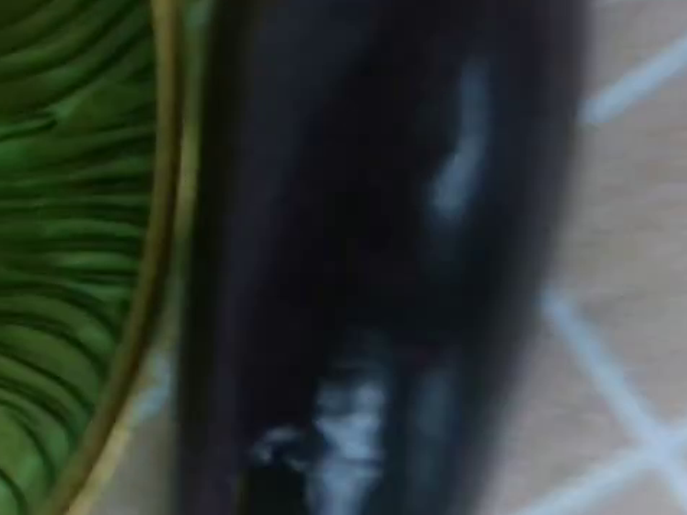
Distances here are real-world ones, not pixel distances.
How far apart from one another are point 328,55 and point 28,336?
59 millimetres

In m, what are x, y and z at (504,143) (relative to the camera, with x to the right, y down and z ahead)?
(0.017, -0.012, 0.145)

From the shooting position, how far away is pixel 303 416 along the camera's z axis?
14.7 centimetres

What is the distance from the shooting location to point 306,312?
0.478 ft

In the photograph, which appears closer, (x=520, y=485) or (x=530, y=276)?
(x=530, y=276)

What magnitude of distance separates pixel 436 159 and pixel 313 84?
0.015m

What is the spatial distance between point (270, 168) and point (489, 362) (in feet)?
0.109

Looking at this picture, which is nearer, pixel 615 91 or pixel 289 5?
pixel 289 5

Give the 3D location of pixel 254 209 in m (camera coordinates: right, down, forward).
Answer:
(-0.010, -0.005, 0.147)

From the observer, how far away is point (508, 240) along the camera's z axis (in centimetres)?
14.8

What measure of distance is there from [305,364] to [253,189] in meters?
0.020

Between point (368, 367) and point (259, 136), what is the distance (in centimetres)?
2.8

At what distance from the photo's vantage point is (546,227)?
0.503ft

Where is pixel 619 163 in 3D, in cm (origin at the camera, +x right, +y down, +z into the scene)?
(3.6, -1.2, 17.9)

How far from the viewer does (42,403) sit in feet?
0.551

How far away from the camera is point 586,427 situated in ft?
0.599

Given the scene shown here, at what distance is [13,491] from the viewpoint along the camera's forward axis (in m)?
0.168

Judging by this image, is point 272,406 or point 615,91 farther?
point 615,91

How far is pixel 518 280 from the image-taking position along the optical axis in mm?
151

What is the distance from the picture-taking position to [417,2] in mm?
141
